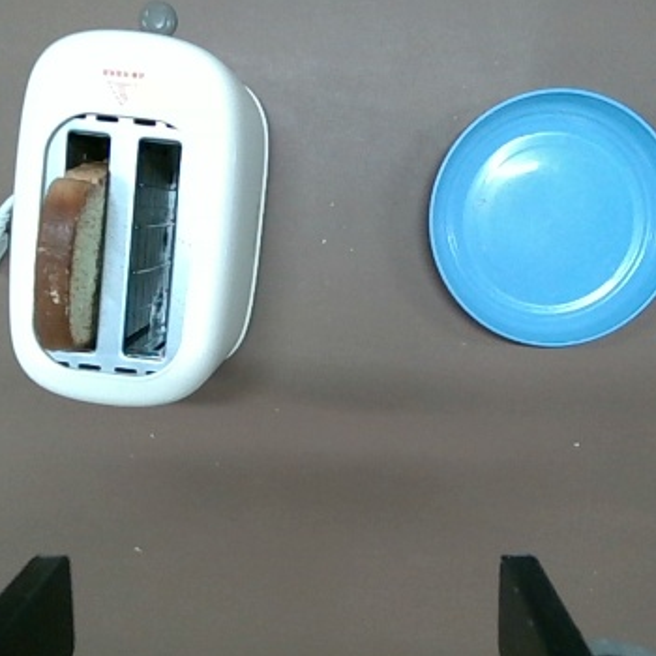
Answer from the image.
* **the slice at [68, 240] actual length:** 4 inches.
* **point-to-point distance the toaster at [143, 105]–the slice at [68, 240]:** 4 inches.
